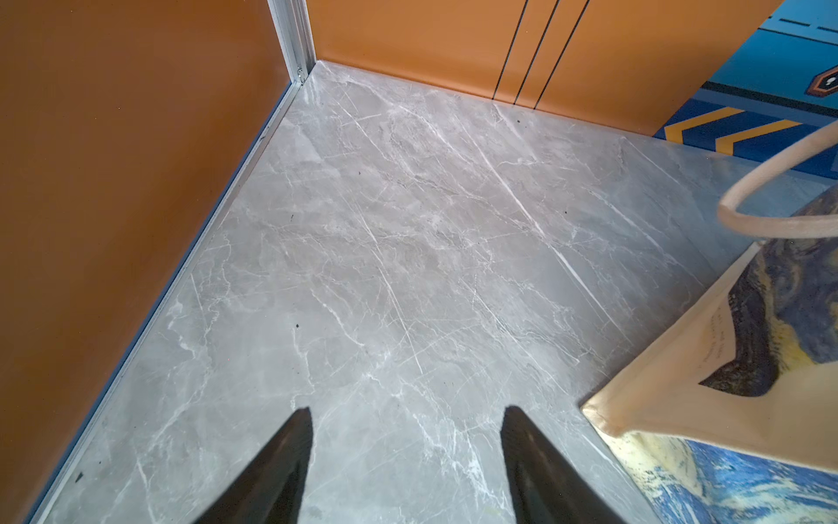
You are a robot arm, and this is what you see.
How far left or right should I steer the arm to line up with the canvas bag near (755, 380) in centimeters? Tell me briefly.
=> Approximately 23.8 cm to the right.
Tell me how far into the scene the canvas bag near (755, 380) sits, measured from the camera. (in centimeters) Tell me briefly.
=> The camera is 20.2 cm from the canvas bag near (755, 380).
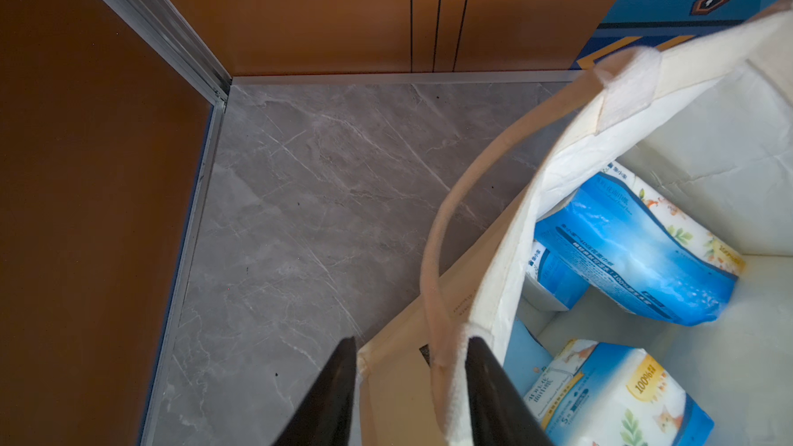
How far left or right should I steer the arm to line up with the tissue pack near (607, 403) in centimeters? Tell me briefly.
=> Approximately 13.5 cm to the right.
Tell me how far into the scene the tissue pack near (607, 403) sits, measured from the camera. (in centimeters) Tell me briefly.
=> The camera is 20.8 cm from the tissue pack near (607, 403).
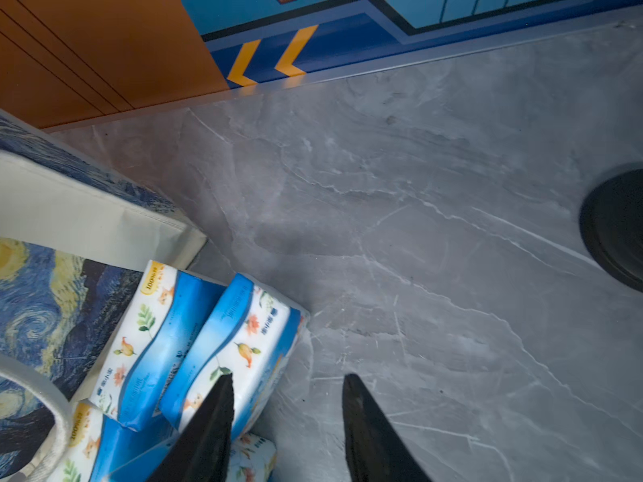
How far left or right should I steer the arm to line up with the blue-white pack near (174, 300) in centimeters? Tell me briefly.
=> Approximately 11.1 cm to the left.
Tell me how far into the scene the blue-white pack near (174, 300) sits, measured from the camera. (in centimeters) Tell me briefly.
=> The camera is 25.9 cm from the blue-white pack near (174, 300).
